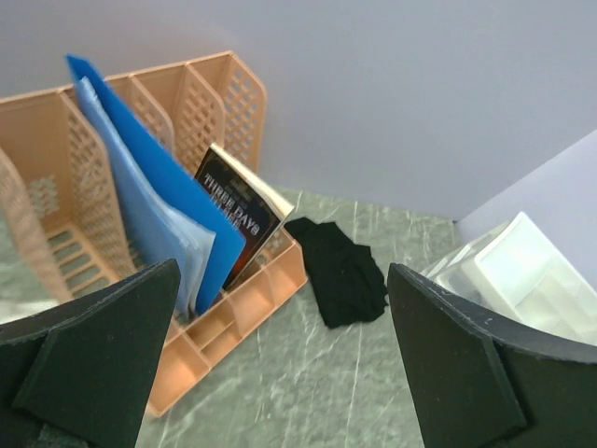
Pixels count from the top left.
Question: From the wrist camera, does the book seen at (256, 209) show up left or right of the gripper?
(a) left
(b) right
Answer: (a)

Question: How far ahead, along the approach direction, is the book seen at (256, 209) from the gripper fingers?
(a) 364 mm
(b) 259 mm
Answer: (b)

